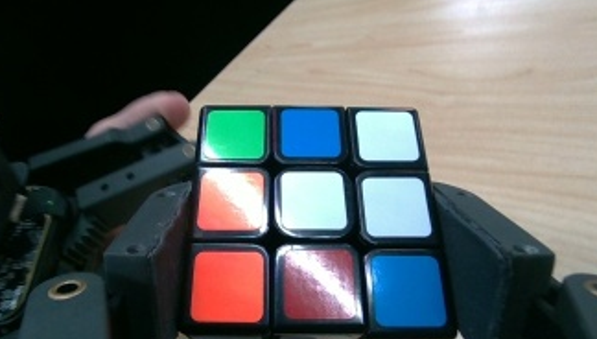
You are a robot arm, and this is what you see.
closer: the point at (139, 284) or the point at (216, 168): the point at (139, 284)
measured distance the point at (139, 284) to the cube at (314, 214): 4 cm
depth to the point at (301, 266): 8 cm
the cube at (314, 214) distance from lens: 9 cm
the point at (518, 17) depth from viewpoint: 36 cm
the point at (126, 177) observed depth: 14 cm
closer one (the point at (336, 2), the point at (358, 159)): the point at (358, 159)
